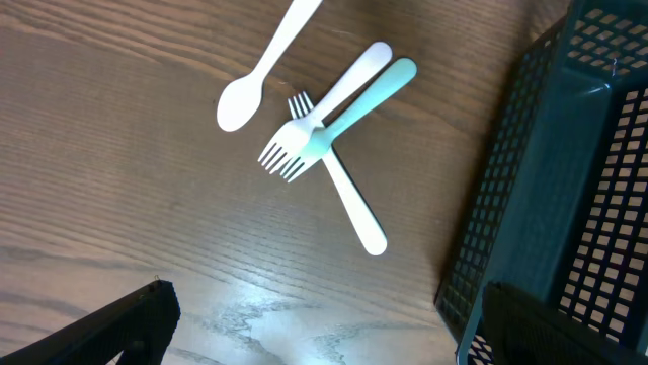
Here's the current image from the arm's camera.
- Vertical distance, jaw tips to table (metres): 0.208
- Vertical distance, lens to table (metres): 0.303
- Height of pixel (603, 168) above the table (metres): 0.020
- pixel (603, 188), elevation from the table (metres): 0.026
